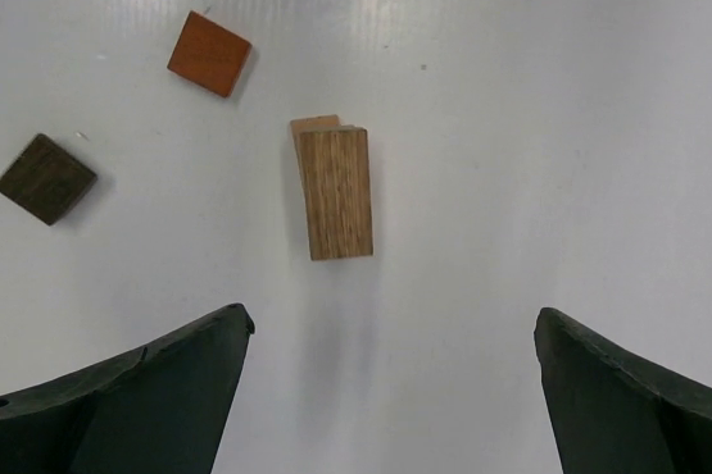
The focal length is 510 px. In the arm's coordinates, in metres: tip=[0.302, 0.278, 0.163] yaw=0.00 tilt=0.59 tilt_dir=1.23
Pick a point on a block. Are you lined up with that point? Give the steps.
Block: pixel (45, 181)
Where the gripper would land: (355, 233)
Offset right in the picture: about -0.144 m
Offset up in the picture: about 0.024 m
Picture right, in the arm's axes = (cos(yaw), sin(yaw)) = (cos(0.00), sin(0.00)) = (1.000, 0.000)
Picture up, in the arm's axes = (-sin(yaw), cos(yaw)) = (0.000, 1.000)
Move = offset right * picture right + offset up * picture up = -0.144 * (1.000, 0.000) + 0.024 * (0.000, 1.000) = (-0.144, 0.024) m
Goal = tip + move = (0.302, 0.278) + (-0.144, 0.024) = (0.158, 0.302) m
Length of the move = sqrt((-0.144)^2 + 0.024^2) = 0.146 m
Lined up (within 0.02 m)? 0.146 >= 0.02, so no
